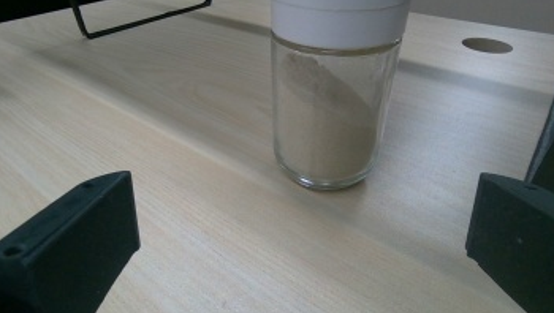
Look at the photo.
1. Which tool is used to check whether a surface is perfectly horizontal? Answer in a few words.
A spirit level
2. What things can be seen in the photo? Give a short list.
Lidded glass jar of powder, wood-look tabletop, gripper fingers, black bent rod
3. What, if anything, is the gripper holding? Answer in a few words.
Nothing
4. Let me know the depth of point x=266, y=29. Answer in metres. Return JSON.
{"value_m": 0.351}
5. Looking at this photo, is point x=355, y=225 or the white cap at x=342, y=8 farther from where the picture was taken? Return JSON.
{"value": "point x=355, y=225"}
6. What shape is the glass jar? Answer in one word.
Cylindrical
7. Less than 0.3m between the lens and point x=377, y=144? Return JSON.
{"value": true}
